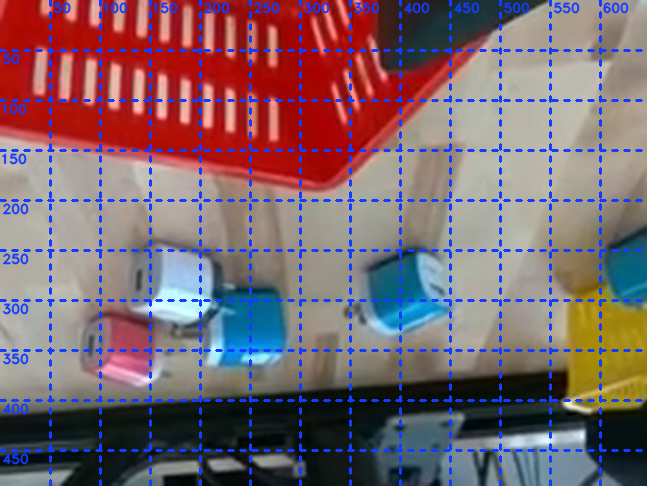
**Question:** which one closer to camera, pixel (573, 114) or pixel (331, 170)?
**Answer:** Pixel (331, 170) is nearer.

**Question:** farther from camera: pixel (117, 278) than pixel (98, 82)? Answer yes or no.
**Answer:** yes

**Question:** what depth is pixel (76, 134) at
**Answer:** The camera is 23.3 centimetres from pixel (76, 134).

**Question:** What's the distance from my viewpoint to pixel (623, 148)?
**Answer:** About 38.2 centimetres.

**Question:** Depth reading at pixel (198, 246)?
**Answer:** Pixel (198, 246) sits about 41.1 centimetres away.

